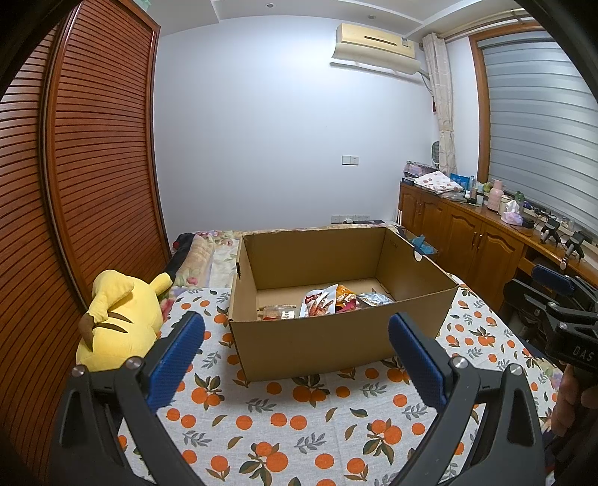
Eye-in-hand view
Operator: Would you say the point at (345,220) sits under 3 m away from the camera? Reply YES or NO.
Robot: YES
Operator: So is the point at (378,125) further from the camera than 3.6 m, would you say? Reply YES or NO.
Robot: NO
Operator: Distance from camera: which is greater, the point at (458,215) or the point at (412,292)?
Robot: point at (458,215)
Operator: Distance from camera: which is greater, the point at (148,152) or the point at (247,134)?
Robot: point at (247,134)
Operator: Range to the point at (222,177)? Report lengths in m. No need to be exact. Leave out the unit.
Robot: 2.0
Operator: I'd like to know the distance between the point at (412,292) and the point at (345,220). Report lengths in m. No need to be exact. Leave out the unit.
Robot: 2.0
